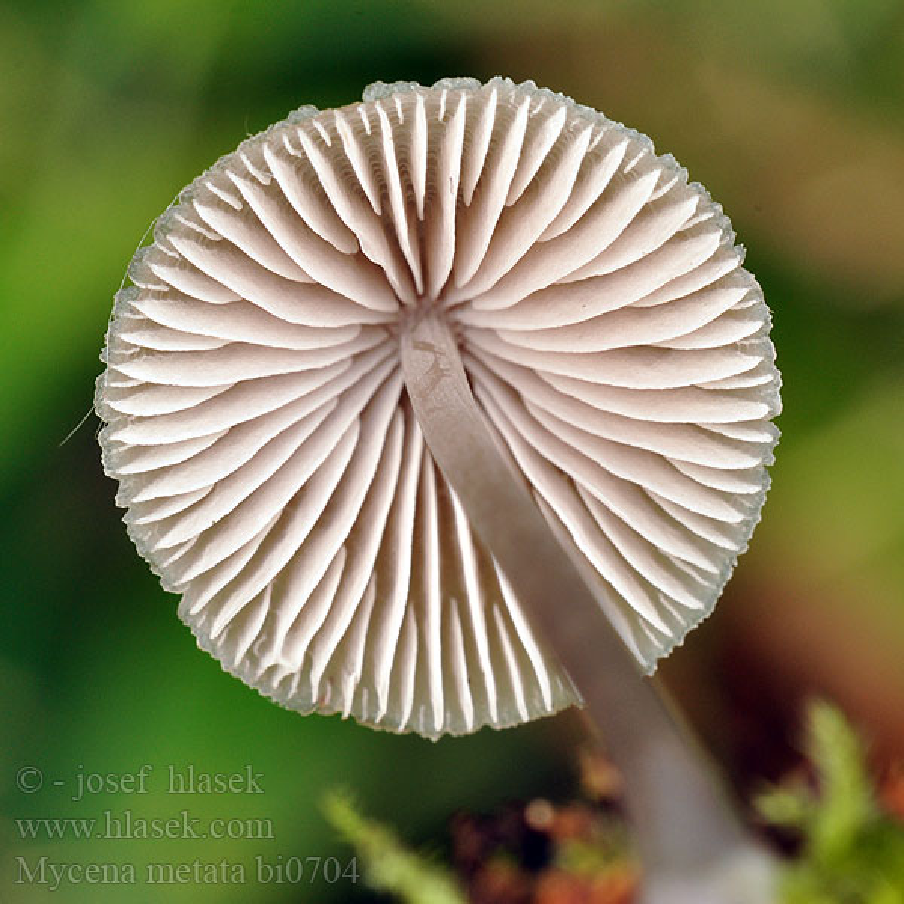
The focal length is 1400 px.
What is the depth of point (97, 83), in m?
0.038
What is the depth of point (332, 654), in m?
0.037
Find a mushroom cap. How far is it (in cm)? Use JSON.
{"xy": [338, 428], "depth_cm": 3.6}
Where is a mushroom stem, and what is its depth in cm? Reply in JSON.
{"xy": [586, 647], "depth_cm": 2.7}
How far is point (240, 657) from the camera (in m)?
0.036
